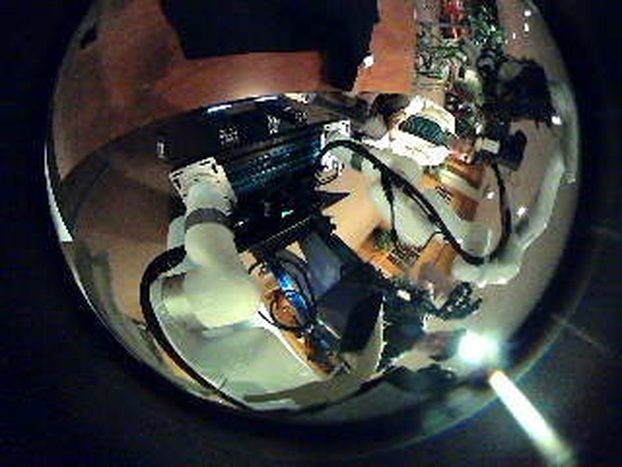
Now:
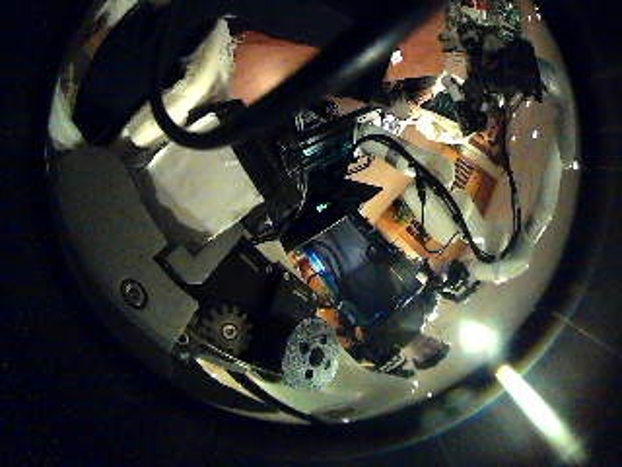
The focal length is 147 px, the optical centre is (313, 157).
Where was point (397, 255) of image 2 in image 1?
[372, 273]
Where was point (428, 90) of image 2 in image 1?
[402, 112]
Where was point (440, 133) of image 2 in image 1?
[414, 153]
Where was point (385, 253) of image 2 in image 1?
[361, 273]
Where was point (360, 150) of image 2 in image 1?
[328, 159]
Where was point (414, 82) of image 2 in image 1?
[387, 106]
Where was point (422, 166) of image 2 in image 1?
[388, 167]
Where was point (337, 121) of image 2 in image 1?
[304, 127]
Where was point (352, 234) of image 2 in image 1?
[325, 254]
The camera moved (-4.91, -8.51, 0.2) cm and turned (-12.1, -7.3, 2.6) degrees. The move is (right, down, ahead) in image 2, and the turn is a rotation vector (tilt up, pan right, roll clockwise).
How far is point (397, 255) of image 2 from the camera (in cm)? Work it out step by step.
In image 1: (372, 273)
Lens distortion: too large to triangulate
Depth by eye: about 55.9 cm
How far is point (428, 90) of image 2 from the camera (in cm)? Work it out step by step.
In image 1: (402, 112)
Lens distortion: too large to triangulate
Depth by eye: about 77.1 cm
